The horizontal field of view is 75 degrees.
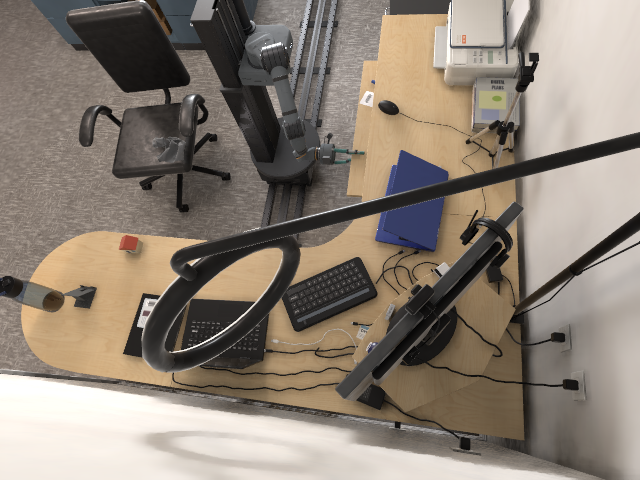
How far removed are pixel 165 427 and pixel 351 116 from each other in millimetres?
2500

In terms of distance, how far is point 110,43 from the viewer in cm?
215.6

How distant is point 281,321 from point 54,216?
7.108ft

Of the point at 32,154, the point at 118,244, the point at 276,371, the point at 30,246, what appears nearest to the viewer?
the point at 276,371

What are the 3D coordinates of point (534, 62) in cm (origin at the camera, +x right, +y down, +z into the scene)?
(66.2, -54.8, 127.7)

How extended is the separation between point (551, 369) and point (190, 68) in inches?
123.34

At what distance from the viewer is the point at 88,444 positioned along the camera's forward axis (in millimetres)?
440

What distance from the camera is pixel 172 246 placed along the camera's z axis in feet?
5.906

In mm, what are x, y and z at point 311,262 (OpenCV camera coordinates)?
(-35, 92, 1685)

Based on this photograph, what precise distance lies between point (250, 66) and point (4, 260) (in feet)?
7.345

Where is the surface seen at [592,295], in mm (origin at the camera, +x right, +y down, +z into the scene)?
(680, 139, 1032)

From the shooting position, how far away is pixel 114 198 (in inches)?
112.61

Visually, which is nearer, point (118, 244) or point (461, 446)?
point (461, 446)

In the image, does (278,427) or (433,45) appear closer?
(278,427)

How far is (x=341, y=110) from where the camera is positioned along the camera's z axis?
2.877 metres

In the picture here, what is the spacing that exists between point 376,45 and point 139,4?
5.562ft

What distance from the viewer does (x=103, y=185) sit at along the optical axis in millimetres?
2915

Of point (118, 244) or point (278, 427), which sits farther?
point (118, 244)

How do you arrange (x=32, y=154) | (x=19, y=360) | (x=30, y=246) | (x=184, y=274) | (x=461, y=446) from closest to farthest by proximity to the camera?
1. (x=184, y=274)
2. (x=461, y=446)
3. (x=19, y=360)
4. (x=30, y=246)
5. (x=32, y=154)

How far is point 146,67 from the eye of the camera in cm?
231.1

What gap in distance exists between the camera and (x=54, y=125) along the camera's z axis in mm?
3196

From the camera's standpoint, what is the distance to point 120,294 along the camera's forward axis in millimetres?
1748

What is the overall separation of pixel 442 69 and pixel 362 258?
1.016 m
